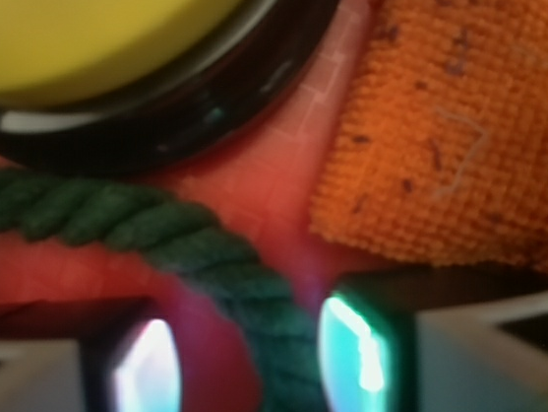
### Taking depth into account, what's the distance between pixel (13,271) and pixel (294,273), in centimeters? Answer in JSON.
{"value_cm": 6.0}

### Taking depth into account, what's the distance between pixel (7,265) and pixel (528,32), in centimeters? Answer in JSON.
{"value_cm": 10.1}

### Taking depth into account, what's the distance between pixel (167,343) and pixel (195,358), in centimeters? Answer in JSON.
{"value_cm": 0.6}

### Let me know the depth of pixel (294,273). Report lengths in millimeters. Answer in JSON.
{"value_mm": 63}

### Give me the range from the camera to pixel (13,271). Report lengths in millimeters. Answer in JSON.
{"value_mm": 63}

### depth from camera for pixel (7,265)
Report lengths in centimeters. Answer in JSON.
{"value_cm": 6.3}

